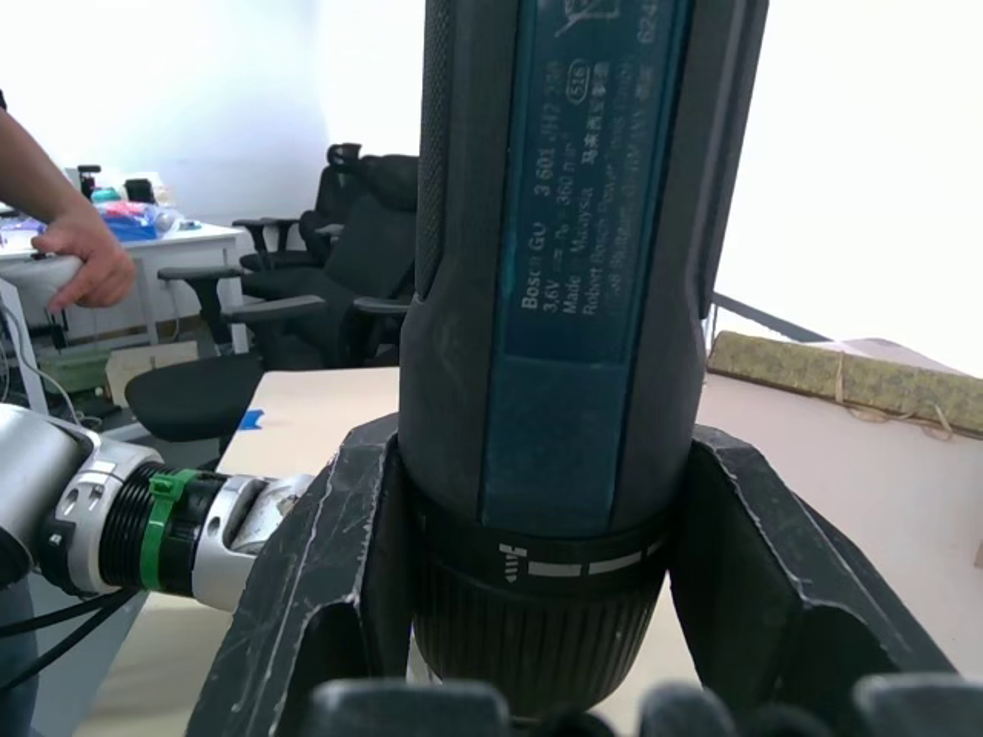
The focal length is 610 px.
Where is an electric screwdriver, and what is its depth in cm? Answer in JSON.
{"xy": [585, 118], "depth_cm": 5.7}
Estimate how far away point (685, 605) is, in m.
0.078
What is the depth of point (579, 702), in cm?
8.1
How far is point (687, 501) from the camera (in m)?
0.078
